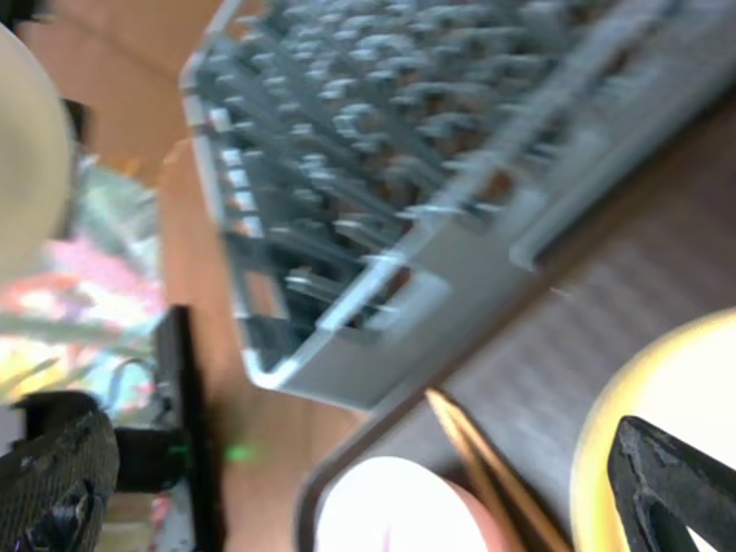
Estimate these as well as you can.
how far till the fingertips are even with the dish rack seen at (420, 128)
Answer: 34.7 cm
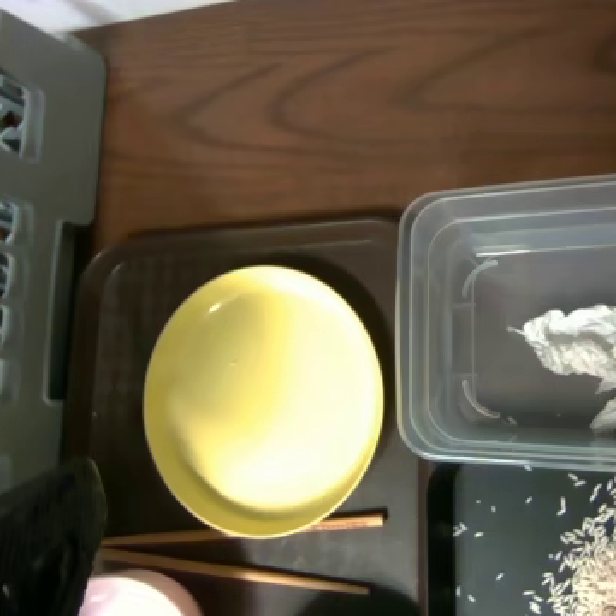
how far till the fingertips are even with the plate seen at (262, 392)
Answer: 26.9 cm
